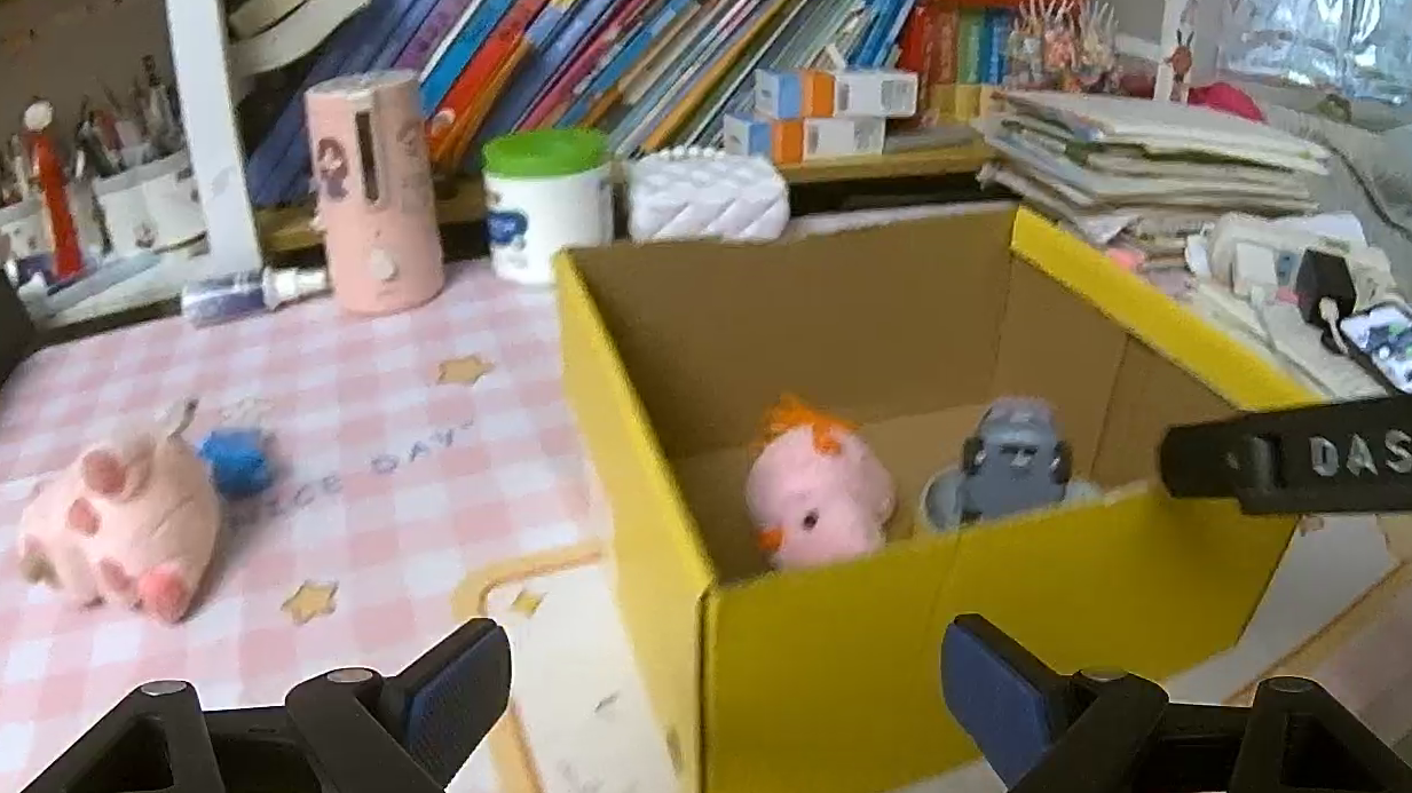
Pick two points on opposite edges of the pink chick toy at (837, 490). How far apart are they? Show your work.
True span ≈ 6.2 cm
Edges: (746, 490), (892, 490)
Apparent span = 892 - 746 = 146 px
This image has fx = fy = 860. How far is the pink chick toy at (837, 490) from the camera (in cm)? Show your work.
Depth = focal length × true span / apparent span = 860 × 6.2 / 146 = 36.5 cm
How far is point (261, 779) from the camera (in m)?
0.08
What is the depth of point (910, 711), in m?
0.24
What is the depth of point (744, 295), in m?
0.40
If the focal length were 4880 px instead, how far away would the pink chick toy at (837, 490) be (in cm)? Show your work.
Depth = focal length × true span / apparent span = 4880 × 6.2 / 146 = 207.2 cm
